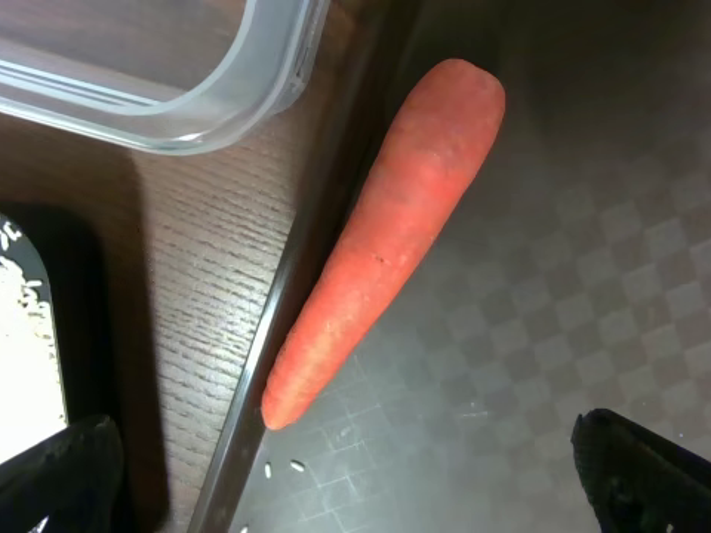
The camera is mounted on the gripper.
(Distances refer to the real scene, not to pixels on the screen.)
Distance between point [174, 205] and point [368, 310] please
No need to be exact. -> about 8 cm
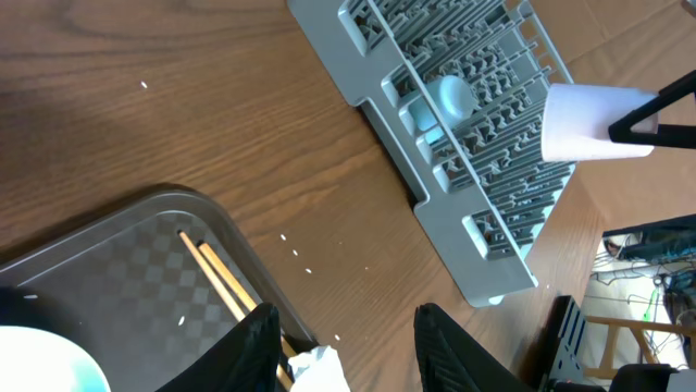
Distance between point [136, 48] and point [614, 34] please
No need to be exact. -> about 82 cm
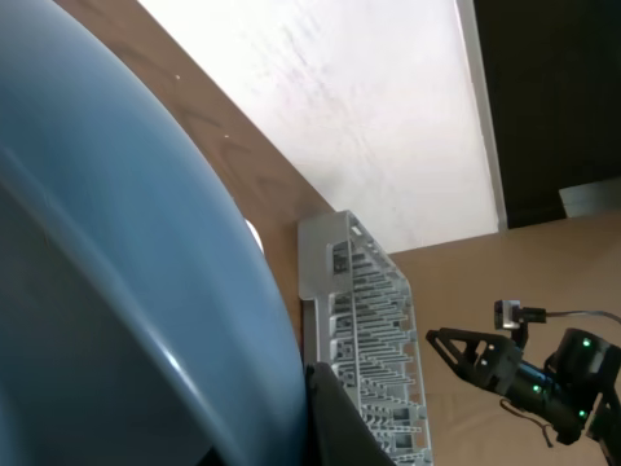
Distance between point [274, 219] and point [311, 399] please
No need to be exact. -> about 67 cm
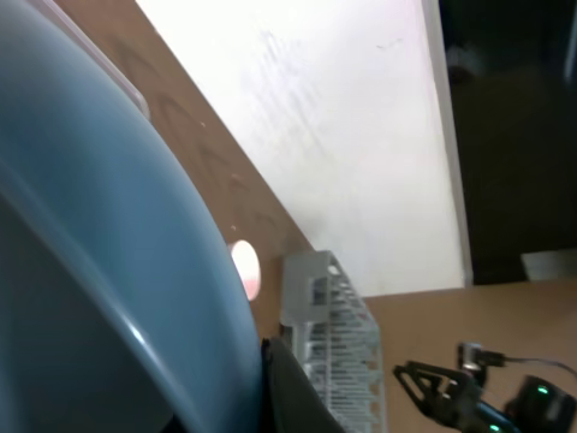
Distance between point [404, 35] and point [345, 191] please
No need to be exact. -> about 36 cm
